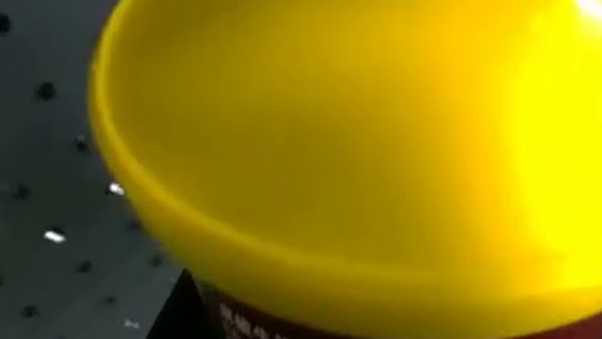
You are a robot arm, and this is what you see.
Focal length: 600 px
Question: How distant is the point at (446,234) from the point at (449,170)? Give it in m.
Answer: 0.006 meters

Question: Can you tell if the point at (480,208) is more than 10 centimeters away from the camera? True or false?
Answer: False

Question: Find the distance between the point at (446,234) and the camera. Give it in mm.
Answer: 44 millimeters

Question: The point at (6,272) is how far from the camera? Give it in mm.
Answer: 224 millimeters

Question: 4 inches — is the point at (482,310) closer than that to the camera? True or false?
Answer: True

